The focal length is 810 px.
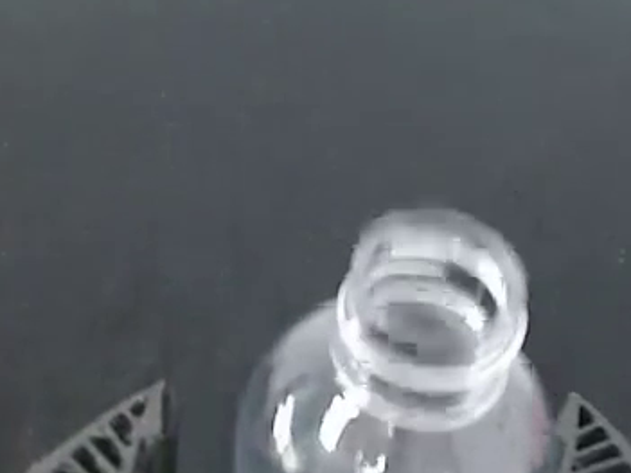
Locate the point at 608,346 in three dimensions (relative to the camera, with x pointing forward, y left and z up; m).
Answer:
(0.228, -0.080, -0.030)

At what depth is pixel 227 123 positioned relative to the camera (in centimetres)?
29.0

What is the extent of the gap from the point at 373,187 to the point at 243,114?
0.06 metres

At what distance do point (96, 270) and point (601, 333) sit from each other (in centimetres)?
14.5

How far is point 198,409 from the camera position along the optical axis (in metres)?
0.21

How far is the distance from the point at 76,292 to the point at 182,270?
3.1 cm

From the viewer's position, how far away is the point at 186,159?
0.28 m

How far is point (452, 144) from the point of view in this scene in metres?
0.29

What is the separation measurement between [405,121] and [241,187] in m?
0.07

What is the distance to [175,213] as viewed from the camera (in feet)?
0.84

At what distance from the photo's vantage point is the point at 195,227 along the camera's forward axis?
0.25 m

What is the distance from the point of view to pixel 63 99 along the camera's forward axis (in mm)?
297

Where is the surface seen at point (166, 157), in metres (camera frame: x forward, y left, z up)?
(0.276, 0.050, 0.027)

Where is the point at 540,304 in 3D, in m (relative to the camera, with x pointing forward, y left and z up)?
(0.239, -0.064, -0.020)

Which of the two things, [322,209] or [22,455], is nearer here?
[22,455]

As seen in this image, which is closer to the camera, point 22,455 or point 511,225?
point 22,455

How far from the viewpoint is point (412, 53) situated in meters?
0.33

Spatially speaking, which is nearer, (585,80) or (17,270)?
(17,270)

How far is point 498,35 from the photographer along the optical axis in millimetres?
335

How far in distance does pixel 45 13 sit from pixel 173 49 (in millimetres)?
60

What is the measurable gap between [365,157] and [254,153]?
0.04 metres
